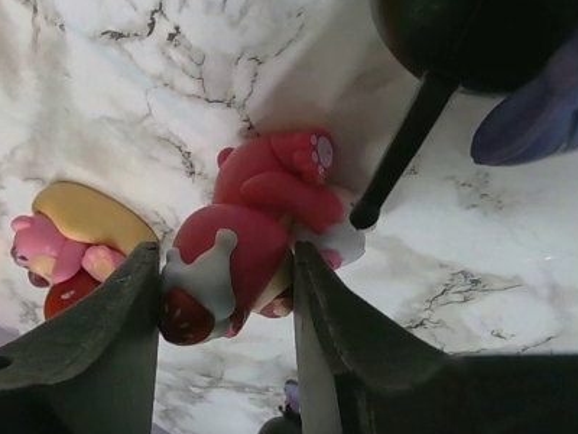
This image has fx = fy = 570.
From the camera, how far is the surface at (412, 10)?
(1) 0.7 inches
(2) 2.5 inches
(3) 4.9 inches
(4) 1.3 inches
(2) 2.5 inches
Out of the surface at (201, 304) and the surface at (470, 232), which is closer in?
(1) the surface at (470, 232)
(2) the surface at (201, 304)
(2) the surface at (201, 304)
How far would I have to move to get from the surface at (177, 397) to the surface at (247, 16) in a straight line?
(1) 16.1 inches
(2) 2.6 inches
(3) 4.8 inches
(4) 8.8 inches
(1) 16.1 inches
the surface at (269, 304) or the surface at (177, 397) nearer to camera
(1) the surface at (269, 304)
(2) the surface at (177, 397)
(1) the surface at (269, 304)
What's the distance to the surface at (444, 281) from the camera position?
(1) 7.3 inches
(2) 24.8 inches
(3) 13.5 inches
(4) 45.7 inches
(1) 7.3 inches
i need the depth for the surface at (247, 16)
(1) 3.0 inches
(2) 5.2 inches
(2) 5.2 inches
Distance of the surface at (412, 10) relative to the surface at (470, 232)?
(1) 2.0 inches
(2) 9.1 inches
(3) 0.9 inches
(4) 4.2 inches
(4) 4.2 inches
